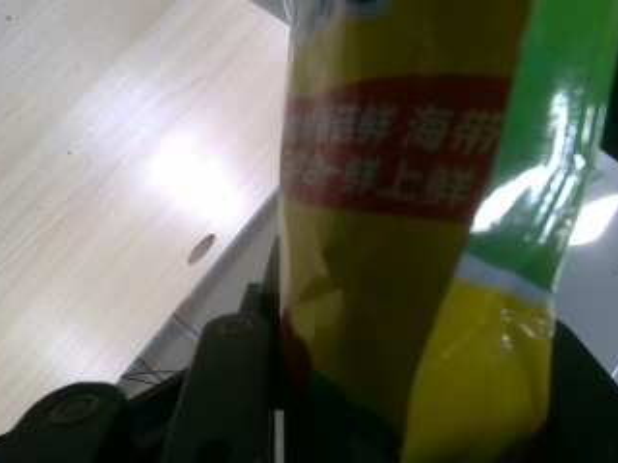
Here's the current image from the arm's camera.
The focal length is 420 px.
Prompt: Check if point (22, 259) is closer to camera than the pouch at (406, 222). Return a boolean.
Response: false

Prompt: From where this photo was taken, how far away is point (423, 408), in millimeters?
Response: about 58 millimeters

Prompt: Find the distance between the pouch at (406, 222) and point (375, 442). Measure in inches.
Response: about 1.3 inches

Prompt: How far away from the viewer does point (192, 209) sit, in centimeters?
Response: about 50.3 centimeters

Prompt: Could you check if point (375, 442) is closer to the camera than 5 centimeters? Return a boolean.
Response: false

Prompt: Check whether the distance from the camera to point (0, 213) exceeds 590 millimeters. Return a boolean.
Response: false

